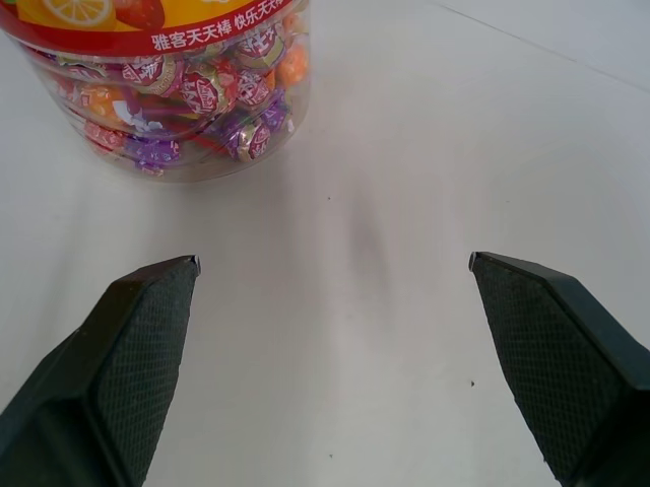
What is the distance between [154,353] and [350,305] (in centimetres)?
10.9

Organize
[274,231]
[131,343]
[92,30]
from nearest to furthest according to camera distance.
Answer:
[131,343] < [92,30] < [274,231]

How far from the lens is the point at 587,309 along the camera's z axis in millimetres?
66

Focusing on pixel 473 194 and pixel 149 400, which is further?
pixel 473 194

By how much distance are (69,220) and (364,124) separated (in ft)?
0.502

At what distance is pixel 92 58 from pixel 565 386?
0.155m

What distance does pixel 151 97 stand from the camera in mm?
152

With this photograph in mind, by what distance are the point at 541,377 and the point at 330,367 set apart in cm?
10.0

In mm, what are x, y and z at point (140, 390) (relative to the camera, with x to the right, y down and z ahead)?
(-30, 25, 68)

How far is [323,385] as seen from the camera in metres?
0.159

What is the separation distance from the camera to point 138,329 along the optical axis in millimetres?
67

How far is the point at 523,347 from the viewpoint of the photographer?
79mm

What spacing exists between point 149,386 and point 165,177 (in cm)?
13.9

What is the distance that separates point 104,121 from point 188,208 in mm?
52

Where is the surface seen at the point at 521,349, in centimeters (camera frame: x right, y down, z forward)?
(4.1, 2.1, 7.9)

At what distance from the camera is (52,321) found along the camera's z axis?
0.159 metres

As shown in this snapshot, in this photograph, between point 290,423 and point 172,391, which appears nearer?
point 172,391

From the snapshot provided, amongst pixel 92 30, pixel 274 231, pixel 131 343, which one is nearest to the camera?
pixel 131 343

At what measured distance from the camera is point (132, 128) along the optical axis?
0.166 meters

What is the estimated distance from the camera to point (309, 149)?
20.7 cm

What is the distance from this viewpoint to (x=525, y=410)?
78mm

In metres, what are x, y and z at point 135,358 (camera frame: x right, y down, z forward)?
(-0.031, 0.019, 0.066)

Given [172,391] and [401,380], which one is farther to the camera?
[401,380]
